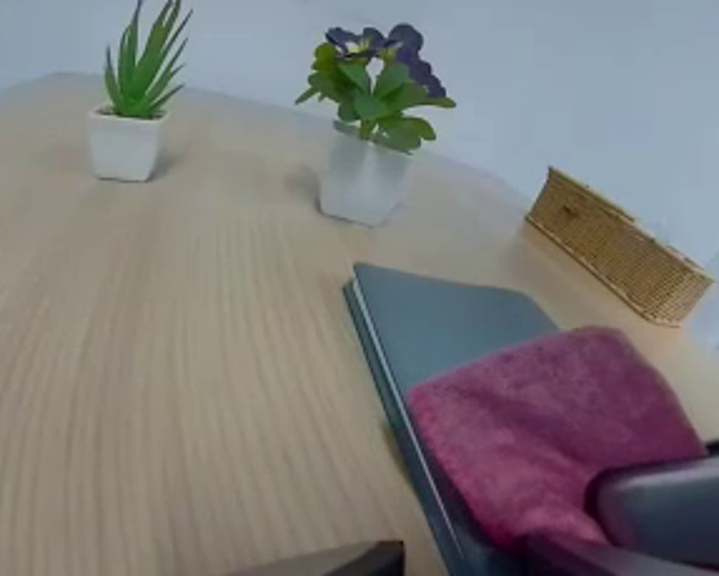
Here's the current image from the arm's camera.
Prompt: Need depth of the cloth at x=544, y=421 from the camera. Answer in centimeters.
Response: 10.1 centimeters

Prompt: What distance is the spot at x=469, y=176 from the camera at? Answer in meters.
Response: 0.765 meters

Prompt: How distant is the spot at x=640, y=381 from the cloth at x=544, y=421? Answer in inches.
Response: 1.3 inches

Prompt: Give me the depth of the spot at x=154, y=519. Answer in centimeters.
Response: 9.8 centimeters

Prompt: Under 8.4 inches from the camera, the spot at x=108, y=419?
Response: yes

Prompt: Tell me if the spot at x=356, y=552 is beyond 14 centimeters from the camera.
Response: no

